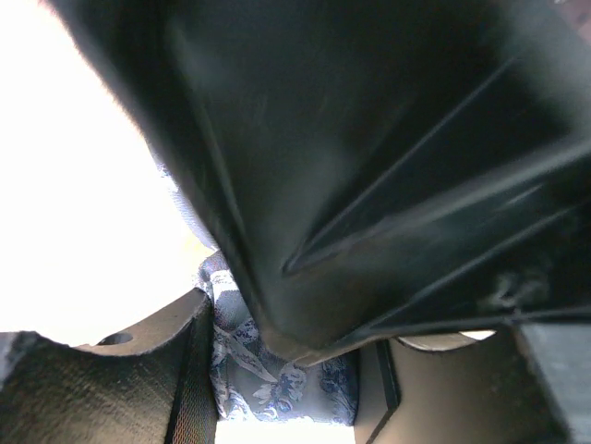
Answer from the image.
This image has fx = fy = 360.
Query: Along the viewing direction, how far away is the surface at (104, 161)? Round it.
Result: The depth is 15 cm.
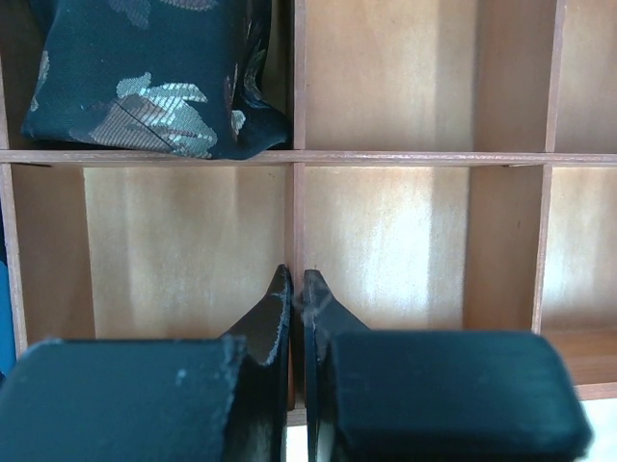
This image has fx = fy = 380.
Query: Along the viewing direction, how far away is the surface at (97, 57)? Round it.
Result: The depth is 10 cm.
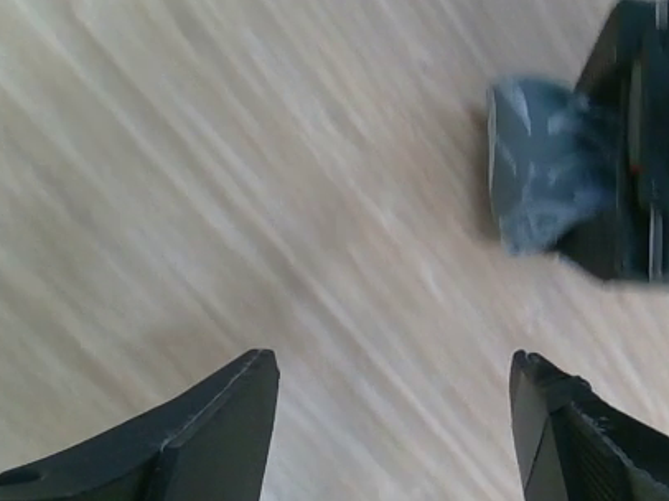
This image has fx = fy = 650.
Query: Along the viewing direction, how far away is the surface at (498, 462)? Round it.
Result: The depth is 24 cm.
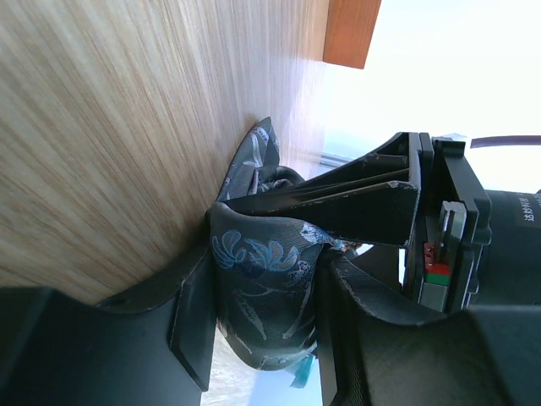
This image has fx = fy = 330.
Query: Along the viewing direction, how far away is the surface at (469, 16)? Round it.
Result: The depth is 53 cm.
